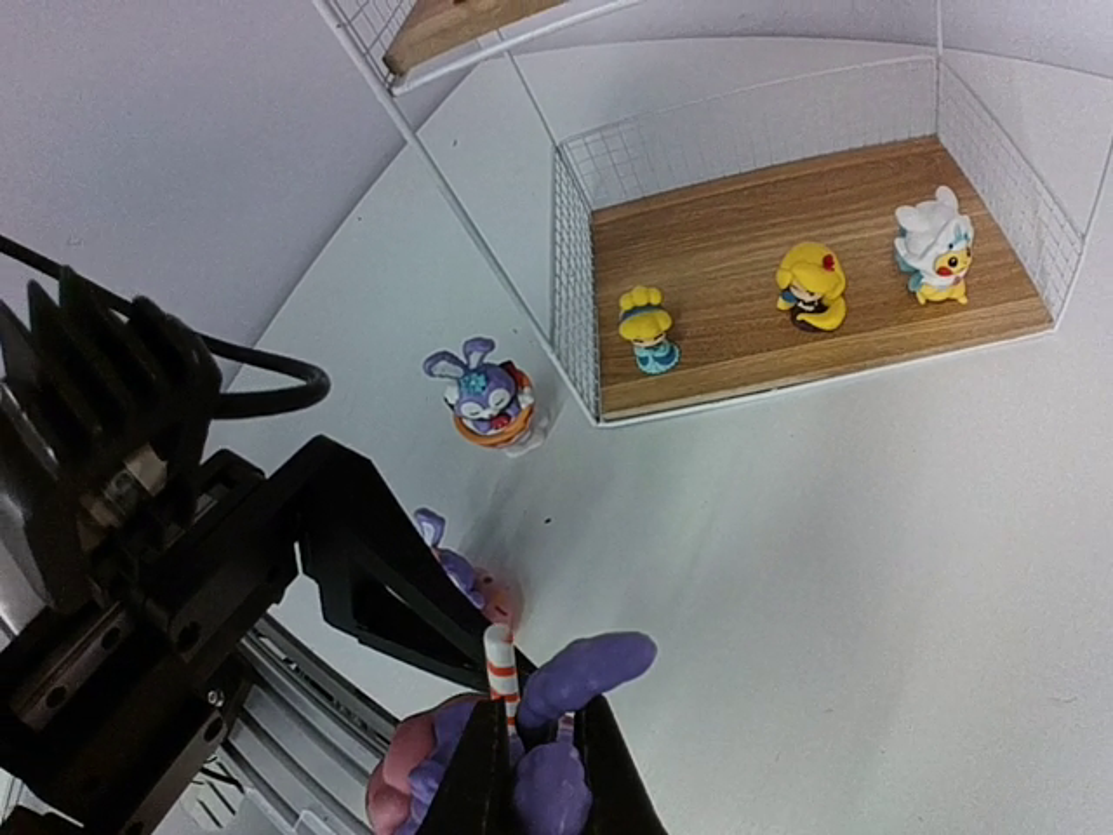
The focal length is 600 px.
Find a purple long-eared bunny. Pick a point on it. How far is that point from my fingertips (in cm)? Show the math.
Where the fingertips would meet: pixel (540, 723), depth ~ 9.3 cm
Purple long-eared bunny: pixel (480, 395), depth ~ 32.9 cm
Ahead = object depth - fingertip depth = 32.9 - 9.3 = 23.6 cm
Right of the fingertips ~ -3.4 cm
Down from the fingertips ~ -6.5 cm
Straight-line distance = sqrt(ahead**2 + right**2 + down**2) = sqrt(23.6**2 + (-3.4)**2 + (-6.5)**2) = 24.7 cm
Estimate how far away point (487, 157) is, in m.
0.586
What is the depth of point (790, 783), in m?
0.230
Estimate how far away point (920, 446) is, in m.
0.280
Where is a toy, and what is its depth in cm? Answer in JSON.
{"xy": [933, 242], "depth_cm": 25.9}
